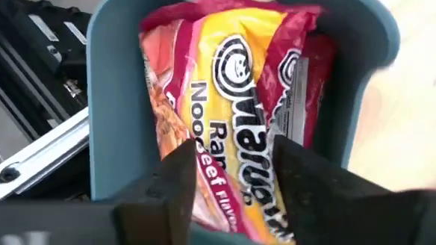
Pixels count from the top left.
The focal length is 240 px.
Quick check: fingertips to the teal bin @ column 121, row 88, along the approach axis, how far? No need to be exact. about 5 centimeters
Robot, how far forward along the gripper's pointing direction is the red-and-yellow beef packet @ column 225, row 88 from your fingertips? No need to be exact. about 1 centimeter
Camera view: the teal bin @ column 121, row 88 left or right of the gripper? left
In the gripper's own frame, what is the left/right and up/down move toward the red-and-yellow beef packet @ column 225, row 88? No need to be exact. left 0 centimeters, up 3 centimeters
